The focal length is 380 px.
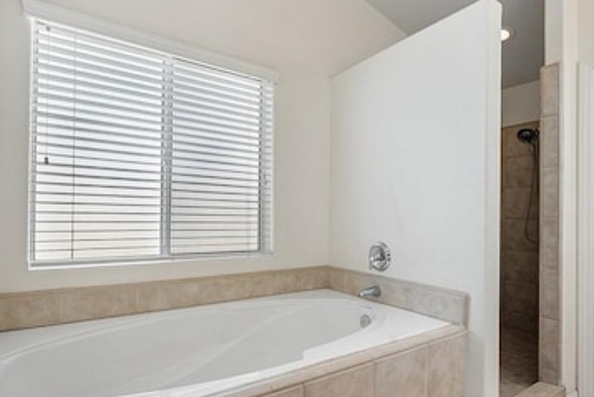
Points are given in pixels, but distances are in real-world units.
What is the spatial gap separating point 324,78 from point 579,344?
7.27ft

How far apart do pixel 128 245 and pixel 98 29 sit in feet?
3.22

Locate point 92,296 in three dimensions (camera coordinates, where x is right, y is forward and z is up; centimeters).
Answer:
(-89, 177, -44)

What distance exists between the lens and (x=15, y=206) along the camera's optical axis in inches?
65.9

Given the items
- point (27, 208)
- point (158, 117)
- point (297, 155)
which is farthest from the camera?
point (297, 155)

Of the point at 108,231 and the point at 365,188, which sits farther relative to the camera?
the point at 365,188

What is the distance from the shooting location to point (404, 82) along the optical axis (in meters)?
1.97

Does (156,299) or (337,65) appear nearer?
(156,299)

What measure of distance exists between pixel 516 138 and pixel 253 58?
2548mm

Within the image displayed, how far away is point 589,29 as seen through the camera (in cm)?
205

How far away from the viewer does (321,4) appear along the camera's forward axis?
2560mm

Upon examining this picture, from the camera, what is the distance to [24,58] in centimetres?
172

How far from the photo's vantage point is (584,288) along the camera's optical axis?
1.97 metres

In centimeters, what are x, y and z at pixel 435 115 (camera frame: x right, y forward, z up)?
(67, 177, 39)

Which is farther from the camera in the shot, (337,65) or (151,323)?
(337,65)

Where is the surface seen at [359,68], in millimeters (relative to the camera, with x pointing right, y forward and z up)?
(393, 2307, 768)

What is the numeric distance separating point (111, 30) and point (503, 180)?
330 centimetres

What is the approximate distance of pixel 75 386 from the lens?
1539 millimetres

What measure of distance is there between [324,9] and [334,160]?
100cm

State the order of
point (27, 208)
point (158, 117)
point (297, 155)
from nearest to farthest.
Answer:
point (27, 208) < point (158, 117) < point (297, 155)

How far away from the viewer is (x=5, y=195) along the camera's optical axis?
166cm

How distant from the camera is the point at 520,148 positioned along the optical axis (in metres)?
3.37

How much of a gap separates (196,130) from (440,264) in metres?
1.43
